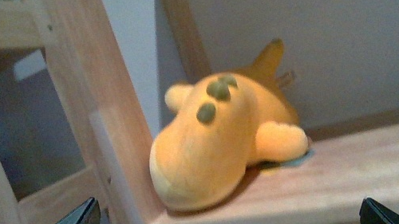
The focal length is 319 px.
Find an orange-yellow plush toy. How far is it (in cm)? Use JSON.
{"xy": [218, 139], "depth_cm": 29.4}
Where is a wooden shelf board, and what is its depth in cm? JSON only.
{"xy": [377, 176], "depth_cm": 27.4}
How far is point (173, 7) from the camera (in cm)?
55.1
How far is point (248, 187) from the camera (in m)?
0.340
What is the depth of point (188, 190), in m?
0.300
